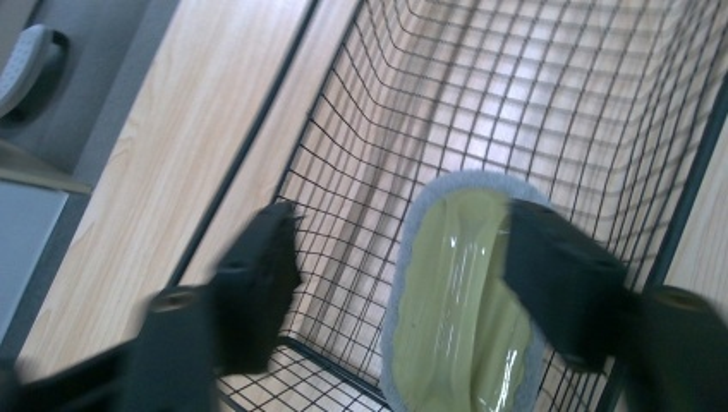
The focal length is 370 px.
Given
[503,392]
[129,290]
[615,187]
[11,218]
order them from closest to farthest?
[503,392], [615,187], [129,290], [11,218]

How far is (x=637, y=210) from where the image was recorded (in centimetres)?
18.9

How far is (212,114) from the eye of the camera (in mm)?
305

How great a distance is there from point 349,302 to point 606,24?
0.219 m

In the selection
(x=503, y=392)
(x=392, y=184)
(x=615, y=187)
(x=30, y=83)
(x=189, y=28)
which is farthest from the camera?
(x=30, y=83)

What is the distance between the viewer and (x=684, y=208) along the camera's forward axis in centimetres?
11.2

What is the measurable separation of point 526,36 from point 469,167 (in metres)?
0.086

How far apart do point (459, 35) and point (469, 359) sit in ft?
0.633

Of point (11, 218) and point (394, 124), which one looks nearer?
point (394, 124)

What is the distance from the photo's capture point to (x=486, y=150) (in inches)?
8.65

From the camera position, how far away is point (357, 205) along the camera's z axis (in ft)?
0.791

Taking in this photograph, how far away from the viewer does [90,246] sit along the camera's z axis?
32.9 centimetres

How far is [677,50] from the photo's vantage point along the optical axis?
7.65 inches

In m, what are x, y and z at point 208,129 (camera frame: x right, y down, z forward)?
(-0.127, -0.063, 0.303)

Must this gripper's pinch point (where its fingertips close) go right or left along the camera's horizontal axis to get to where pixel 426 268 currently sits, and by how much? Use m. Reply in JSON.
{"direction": "right", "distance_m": 0.021}

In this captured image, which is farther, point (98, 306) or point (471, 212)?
point (98, 306)

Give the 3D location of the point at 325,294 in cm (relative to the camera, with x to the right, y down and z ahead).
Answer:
(-2.5, 5.6, 23.7)

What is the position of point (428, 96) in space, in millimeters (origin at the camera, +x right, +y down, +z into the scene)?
(41, -70, 238)

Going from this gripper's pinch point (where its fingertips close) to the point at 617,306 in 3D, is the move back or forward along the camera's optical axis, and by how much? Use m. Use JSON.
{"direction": "back", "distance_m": 0.044}

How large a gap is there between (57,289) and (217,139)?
20.8 cm

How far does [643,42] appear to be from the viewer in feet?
0.656

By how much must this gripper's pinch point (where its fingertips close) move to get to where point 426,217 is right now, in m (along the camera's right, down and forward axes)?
(0.023, -0.002, 0.082)

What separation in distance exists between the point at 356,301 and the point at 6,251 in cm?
135.8

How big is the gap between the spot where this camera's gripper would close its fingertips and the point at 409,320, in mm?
82

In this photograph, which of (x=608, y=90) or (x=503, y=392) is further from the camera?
(x=608, y=90)

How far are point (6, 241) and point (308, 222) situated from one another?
4.297 feet

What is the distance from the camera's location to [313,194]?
0.833ft
